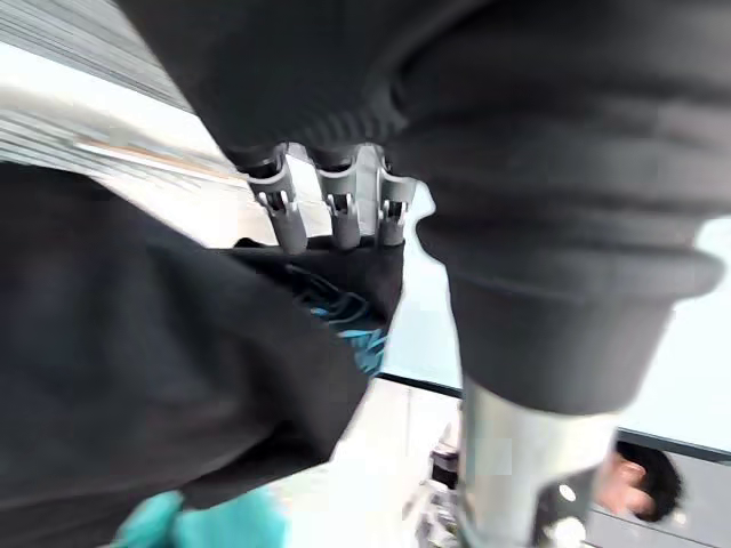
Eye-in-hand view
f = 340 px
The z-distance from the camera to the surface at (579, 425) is 3.1 inches.
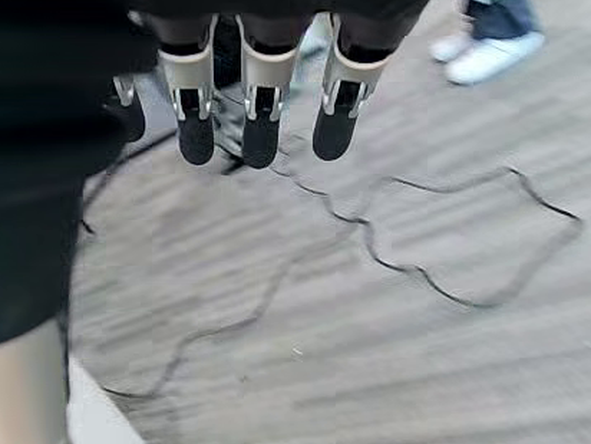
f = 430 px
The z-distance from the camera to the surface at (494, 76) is 50.9 inches.
